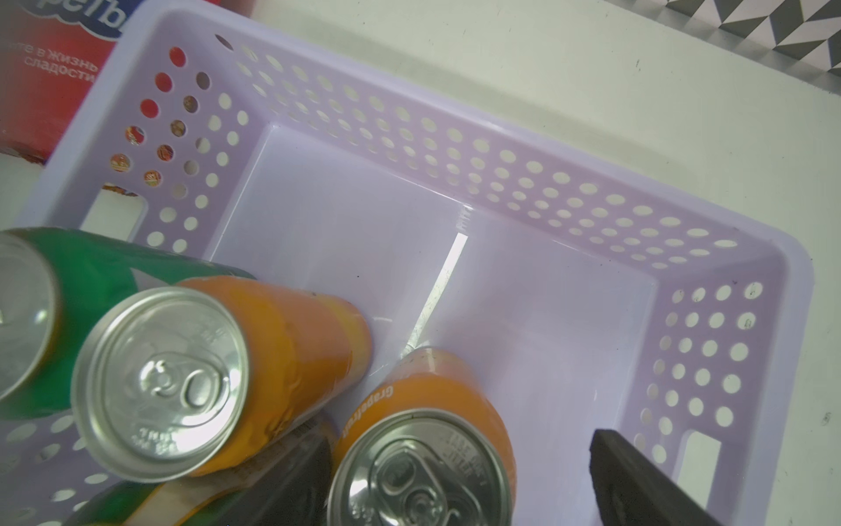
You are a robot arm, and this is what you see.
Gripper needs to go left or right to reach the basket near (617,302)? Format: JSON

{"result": "right"}

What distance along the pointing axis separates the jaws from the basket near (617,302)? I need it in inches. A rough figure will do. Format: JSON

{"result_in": 5}

